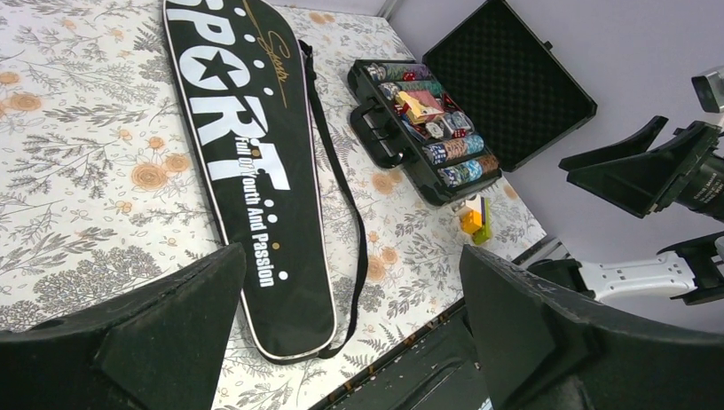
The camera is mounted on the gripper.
Operator: Camera distance of the surface at (488, 280)?
Robot: 11.9 centimetres.
Operator: What is the distance between the camera and the surface at (373, 31)?
Robot: Approximately 96.7 centimetres.
Operator: The surface at (482, 310) further away than the surface at (443, 313)? (yes/no)
Robot: No.
Operator: Distance of the surface at (373, 31) relative to the surface at (488, 280)?
Robot: ~96.6 centimetres
Operator: which one is more distant the surface at (393, 315) or the surface at (315, 149)
Robot: the surface at (315, 149)
